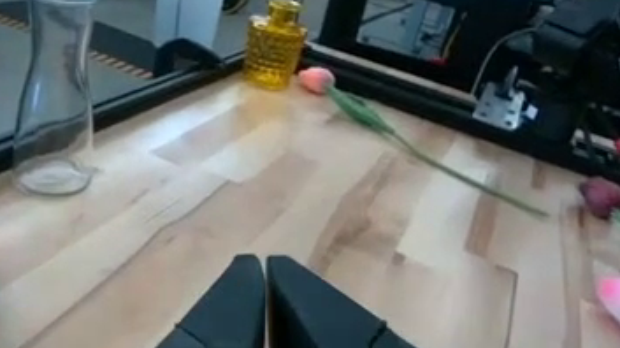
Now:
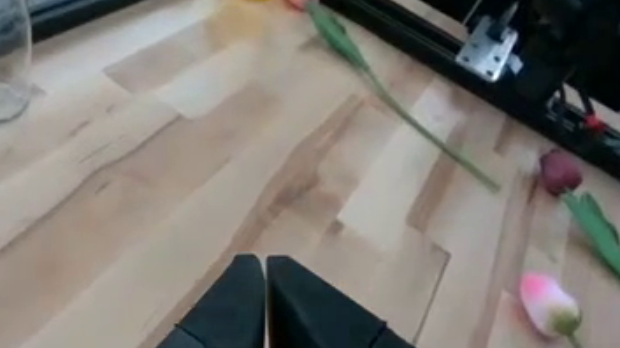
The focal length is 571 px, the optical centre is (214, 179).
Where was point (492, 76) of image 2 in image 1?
[511, 125]
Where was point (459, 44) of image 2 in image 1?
[472, 105]
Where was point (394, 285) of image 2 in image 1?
[469, 303]
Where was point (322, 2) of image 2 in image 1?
[337, 86]
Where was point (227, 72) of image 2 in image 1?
[264, 145]
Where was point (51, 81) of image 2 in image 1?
[107, 163]
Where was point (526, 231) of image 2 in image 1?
[586, 250]
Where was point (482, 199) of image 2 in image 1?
[533, 226]
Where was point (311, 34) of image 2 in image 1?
[333, 111]
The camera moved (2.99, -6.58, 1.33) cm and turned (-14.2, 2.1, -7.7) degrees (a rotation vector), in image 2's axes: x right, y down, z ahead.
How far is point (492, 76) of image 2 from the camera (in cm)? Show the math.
Same point in image 1: (511, 125)
Lens distortion: small
Without the rotation = (511, 125) rotated by (14.2, -2.1, 7.7) degrees = (512, 20)
Shift in y = 20 - 76 = -56 px
Pixels from centre = 20 - 179 = -159 px
Depth = (focal length * move down - pixels from centre * move ahead) / shift = (571 * (-6.58) - (-159) * 1.33) / (-56) = (-3757.18 - (-211.47)) / (-56) = -3545.71 / (-56) = 63.3 cm
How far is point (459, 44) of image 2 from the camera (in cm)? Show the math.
Same point in image 1: (472, 105)
Lens distortion: small
Without the rotation = (472, 105) rotated by (14.2, -2.1, 7.7) degrees = (479, -7)
Shift in y = -7 - 44 = -51 px
Pixels from centre = -7 - 179 = -186 px
Depth = (focal length * move down - pixels from centre * move ahead) / shift = (571 * (-6.58) - (-186) * 1.33) / (-51) = (-3757.18 - (-247.38)) / (-51) = -3509.8 / (-51) = 68.8 cm
